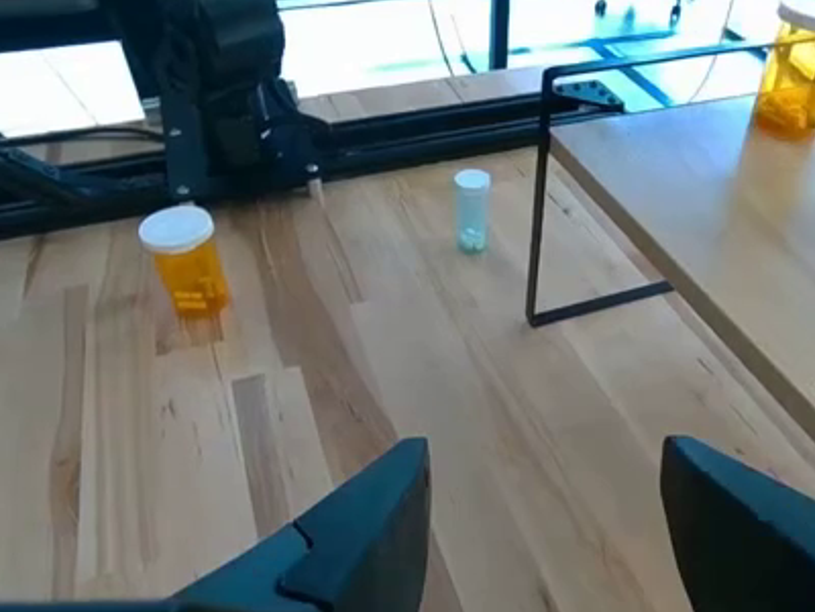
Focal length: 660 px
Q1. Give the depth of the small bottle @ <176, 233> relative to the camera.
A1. approx. 42.5cm

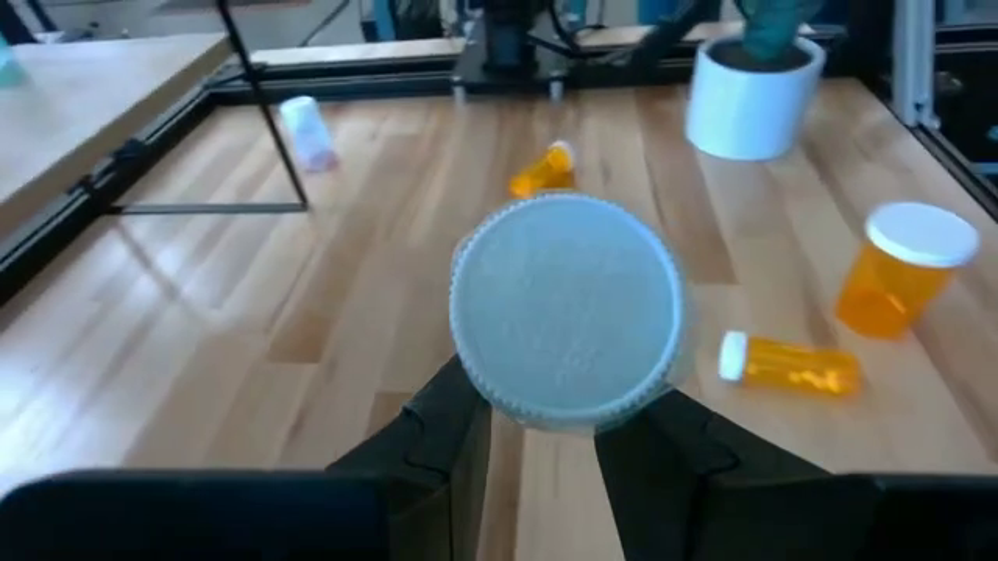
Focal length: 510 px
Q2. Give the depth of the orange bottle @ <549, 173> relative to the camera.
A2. approx. 42.6cm

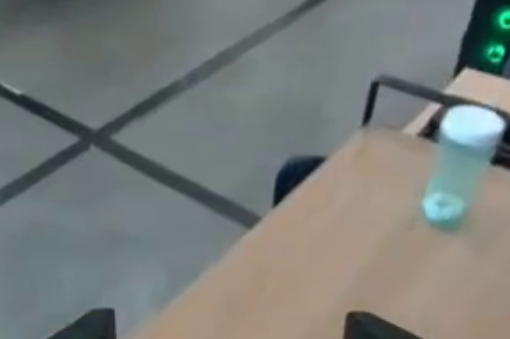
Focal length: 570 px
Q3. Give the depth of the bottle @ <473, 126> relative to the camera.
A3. approx. 27.2cm

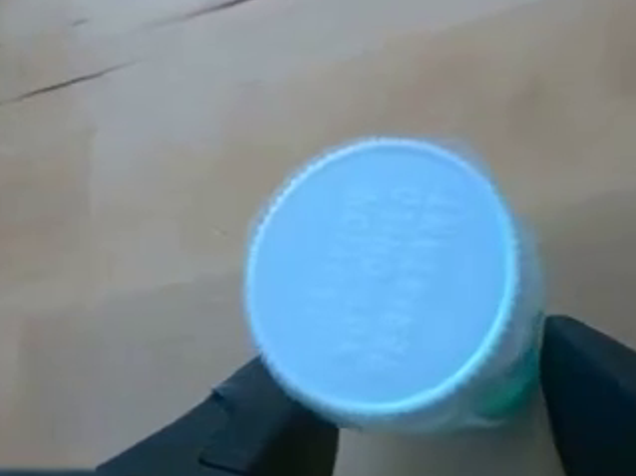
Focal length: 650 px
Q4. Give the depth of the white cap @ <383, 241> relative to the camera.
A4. approx. 6.0cm

